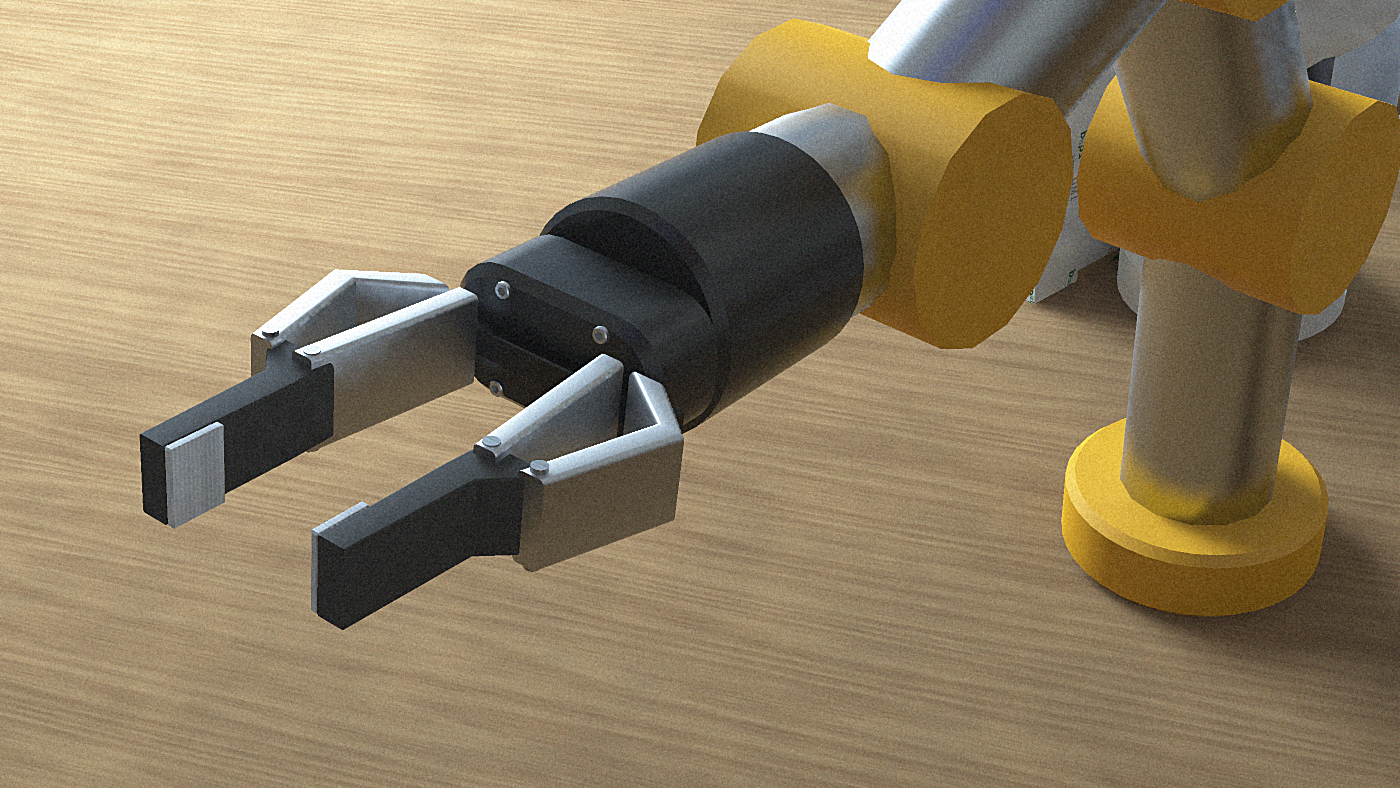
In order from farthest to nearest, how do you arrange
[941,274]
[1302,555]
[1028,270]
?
1. [1302,555]
2. [1028,270]
3. [941,274]

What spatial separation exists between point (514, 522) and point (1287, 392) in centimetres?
46.5

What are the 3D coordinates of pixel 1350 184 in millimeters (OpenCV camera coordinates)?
(253, -81, 736)

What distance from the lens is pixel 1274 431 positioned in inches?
32.11

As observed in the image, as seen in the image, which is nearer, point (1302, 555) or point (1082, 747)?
point (1082, 747)

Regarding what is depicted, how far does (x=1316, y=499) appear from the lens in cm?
84.4

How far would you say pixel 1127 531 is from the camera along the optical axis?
0.831m

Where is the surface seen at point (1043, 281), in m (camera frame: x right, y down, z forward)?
(0.190, -0.062, 1.048)

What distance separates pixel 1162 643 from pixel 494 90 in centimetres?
67.3

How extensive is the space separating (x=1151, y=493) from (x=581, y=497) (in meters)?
0.446

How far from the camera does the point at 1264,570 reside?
81.8 cm

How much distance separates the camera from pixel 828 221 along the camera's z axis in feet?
1.842

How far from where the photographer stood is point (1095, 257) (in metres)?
1.072

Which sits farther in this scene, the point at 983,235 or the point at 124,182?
the point at 124,182

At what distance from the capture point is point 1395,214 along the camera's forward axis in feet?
3.669

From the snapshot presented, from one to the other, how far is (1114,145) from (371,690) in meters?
0.387

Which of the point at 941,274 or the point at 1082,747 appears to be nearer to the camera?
the point at 941,274

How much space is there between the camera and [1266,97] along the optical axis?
68.9 centimetres

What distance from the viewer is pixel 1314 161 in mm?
710

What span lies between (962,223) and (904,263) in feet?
0.083

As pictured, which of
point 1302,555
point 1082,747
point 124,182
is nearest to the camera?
point 1082,747

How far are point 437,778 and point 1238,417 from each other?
0.366m

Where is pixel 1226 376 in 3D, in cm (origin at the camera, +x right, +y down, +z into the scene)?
(21.9, -0.7, 78.8)
